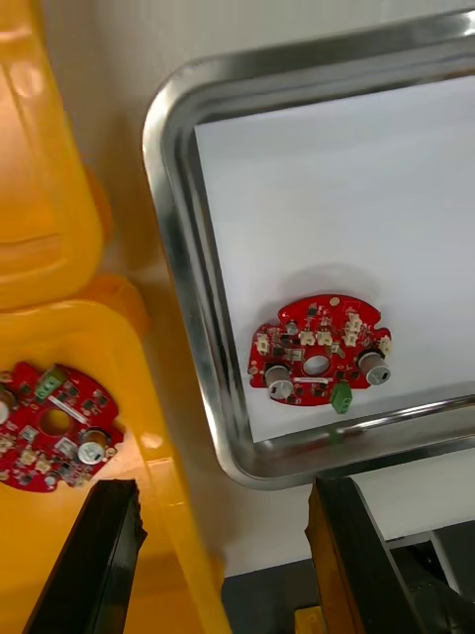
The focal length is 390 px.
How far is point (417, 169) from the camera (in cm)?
22.3
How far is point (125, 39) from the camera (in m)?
0.188
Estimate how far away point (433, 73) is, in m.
0.203
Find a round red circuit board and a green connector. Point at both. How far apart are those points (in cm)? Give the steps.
Round red circuit board: pixel (341, 331), depth ≈ 24.1 cm
Green connector: pixel (340, 397), depth ≈ 26.1 cm
Offset across the image ≈ 4.6 cm
Depth offset = 26.1 − 24.1 = 2.0 cm
Straight-line distance = √(offset across the image² + depth offset²) = √(4.6² + 2.0²) = 5.0 cm
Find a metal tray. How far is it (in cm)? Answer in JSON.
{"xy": [170, 153], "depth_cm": 18.9}
